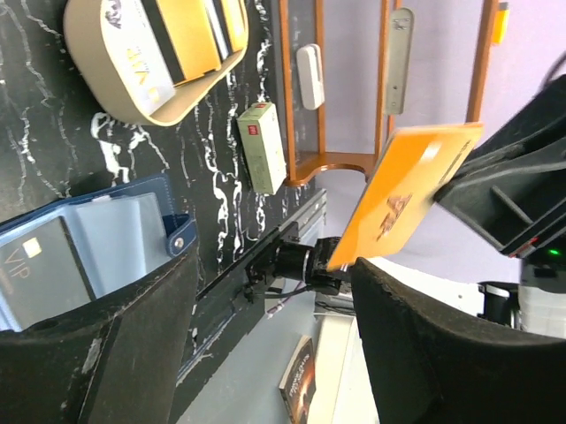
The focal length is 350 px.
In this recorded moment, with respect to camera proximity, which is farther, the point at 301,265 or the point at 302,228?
the point at 302,228

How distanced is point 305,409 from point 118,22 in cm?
88.5

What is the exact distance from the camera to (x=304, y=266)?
0.559 m

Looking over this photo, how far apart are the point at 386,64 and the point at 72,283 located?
49.3 cm

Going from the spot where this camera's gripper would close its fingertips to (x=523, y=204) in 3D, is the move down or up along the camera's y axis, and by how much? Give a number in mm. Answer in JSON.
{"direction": "up", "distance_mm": 25}

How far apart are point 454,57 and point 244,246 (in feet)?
1.733

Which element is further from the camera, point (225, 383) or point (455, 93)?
point (455, 93)

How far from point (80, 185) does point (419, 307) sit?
0.824 ft

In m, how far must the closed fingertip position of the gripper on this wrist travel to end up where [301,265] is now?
0.419

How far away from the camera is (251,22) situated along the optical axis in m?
0.452

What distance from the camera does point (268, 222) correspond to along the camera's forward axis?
0.575 metres

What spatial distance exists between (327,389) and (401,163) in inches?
35.94

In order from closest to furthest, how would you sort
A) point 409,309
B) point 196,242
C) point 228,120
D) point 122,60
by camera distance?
point 409,309 < point 122,60 < point 196,242 < point 228,120

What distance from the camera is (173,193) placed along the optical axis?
35.0 cm

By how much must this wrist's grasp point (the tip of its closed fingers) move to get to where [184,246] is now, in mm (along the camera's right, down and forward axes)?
(-74, 8, 136)

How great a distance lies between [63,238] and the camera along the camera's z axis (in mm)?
235

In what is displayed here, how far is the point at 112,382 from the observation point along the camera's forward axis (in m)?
0.074

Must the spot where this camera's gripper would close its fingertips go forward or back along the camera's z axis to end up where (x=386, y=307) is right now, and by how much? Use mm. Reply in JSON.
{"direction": "back", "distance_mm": 52}

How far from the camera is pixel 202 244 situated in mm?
408

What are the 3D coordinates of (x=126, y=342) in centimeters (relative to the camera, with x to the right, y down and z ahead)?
(-3.5, 3.0, 8.0)

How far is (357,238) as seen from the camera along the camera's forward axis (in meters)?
0.176

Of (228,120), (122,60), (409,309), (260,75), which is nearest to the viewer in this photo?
(409,309)

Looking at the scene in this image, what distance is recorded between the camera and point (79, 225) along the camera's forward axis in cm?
24.3

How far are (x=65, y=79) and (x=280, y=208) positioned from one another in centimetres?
41.7

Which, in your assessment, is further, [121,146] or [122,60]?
[121,146]

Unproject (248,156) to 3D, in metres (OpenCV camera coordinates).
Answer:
(-0.039, -0.078, 0.469)

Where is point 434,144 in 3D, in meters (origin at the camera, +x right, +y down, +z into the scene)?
(0.067, -0.030, 0.147)
